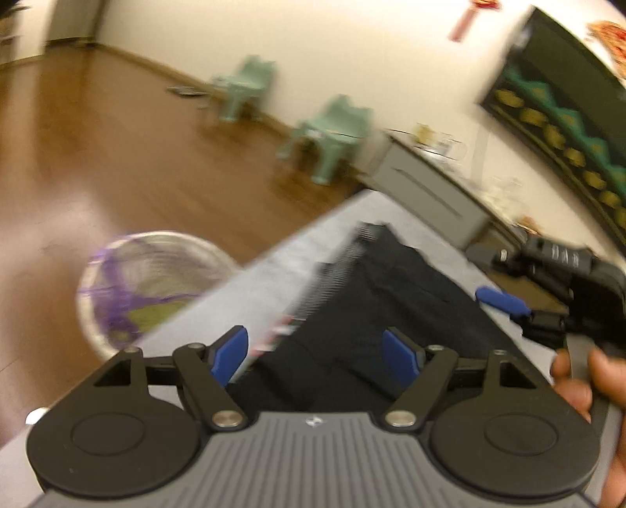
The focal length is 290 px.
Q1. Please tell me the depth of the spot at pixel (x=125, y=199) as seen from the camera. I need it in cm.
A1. Close to 82.3 cm.

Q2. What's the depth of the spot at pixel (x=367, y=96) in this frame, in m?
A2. Close to 1.568 m.

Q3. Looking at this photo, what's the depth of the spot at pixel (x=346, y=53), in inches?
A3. Depth: 58.6 in.

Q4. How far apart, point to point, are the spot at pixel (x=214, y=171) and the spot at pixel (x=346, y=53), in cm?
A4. Somewhere around 117.1 cm.

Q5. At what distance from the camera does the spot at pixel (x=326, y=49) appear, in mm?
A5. About 1523 mm.

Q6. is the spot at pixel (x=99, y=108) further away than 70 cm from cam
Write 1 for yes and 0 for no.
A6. 1

